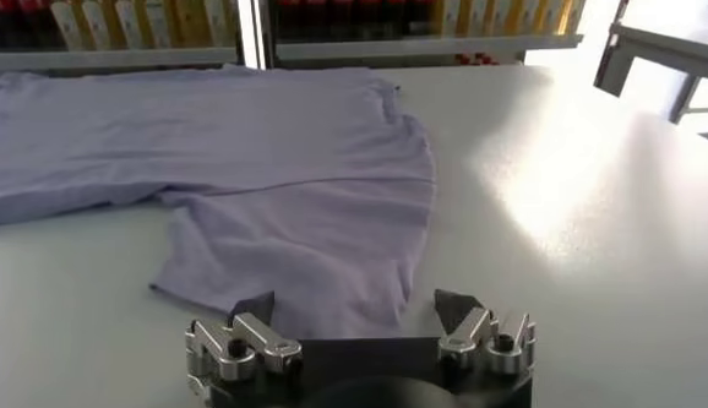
Is it more than 10 cm from the camera to point (221, 188)?
yes
What's the camera's distance to point (600, 380)?
18.8 cm
Distance, point (568, 293) to point (473, 215)?
8.9 cm
Could you estimate how far point (553, 6) is from the camera?
114.1 cm
Quick one: point (190, 317) nearer the lens than point (668, 222)?
yes
Estimate the distance between the camera and point (473, 215).
30.4 cm
Can you tell how far point (568, 293) is from the camera?
23.5 cm
